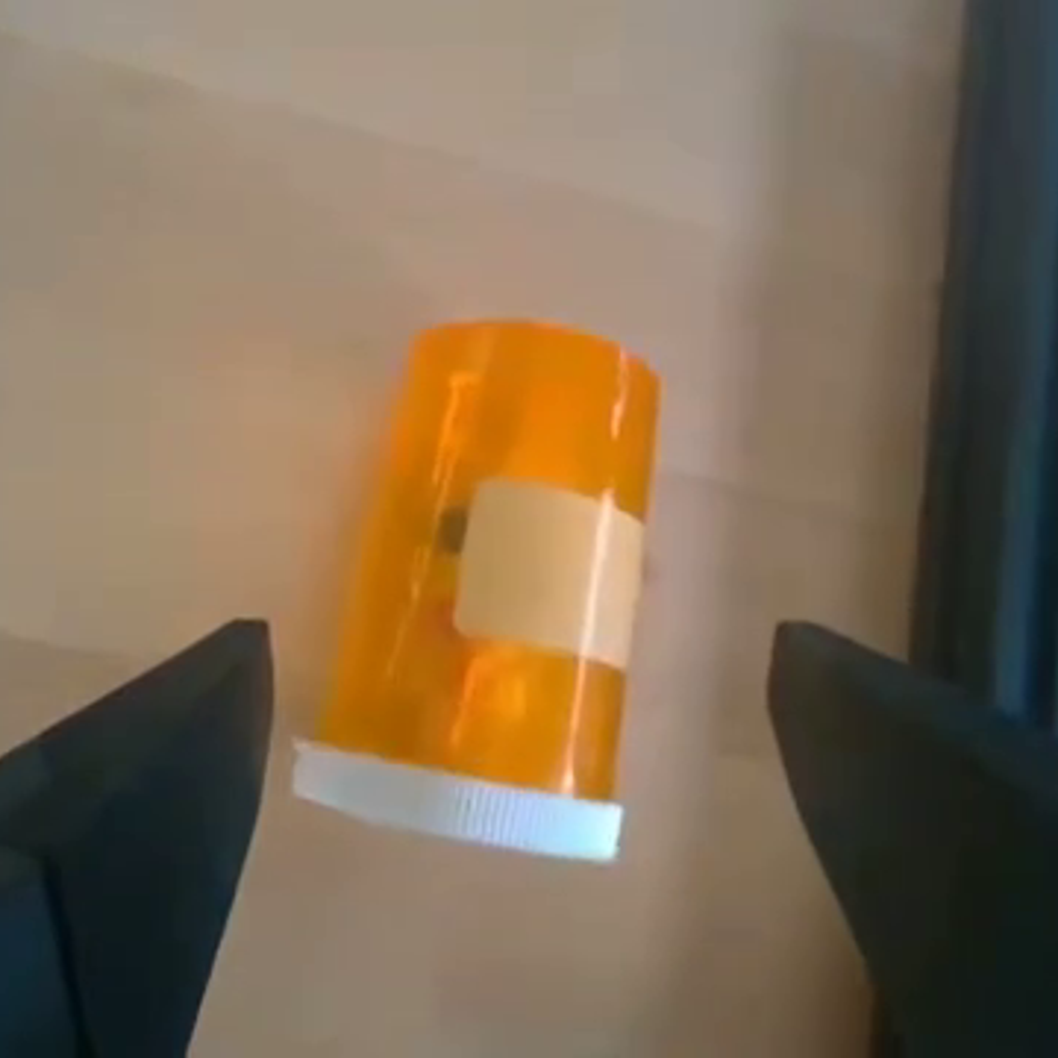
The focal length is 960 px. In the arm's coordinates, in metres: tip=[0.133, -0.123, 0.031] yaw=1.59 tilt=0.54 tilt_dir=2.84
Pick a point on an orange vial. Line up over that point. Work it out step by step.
Orange vial: pixel (486, 583)
Spot straight below the gripper: (479, 688)
Gap right in the picture: about 0.001 m
Gap up in the picture: about 0.014 m
Picture right, in the arm's axes = (cos(yaw), sin(yaw)) = (cos(1.59), sin(1.59)) = (-0.019, 1.000)
Picture up, in the arm's axes = (-sin(yaw), cos(yaw)) = (-1.000, -0.019)
Move = gap right * picture right + gap up * picture up = 0.001 * (-0.019, 1.000) + 0.014 * (-1.000, -0.019) = (-0.014, 0.001) m
Goal = tip + move = (0.133, -0.123) + (-0.014, 0.001) = (0.119, -0.122) m
Length of the move = sqrt((-0.014)^2 + 0.001^2) = 0.014 m
Lined up to begin with (within 0.02 m)? 0.014 < 0.02, so yes
